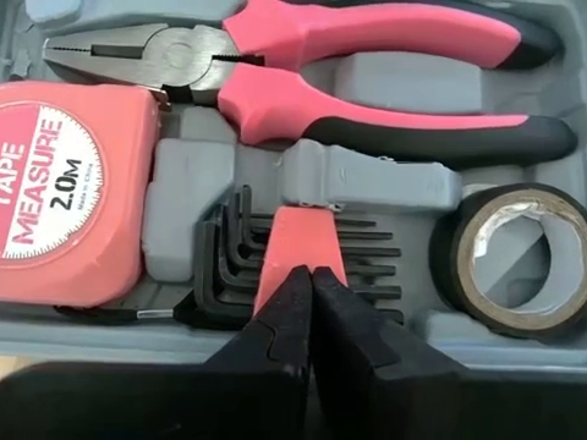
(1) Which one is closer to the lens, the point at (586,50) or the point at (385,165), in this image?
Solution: point at (385,165)
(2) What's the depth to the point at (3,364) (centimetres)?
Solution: 10.9
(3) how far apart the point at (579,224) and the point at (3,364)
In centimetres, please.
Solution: 17.7
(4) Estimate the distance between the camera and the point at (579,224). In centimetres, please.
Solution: 12.5
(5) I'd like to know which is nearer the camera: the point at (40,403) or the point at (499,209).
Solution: point at (40,403)
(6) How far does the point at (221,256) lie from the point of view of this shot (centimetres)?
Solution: 11.2
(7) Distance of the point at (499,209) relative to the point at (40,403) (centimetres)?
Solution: 12.4
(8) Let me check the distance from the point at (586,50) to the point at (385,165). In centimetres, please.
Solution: 8.5
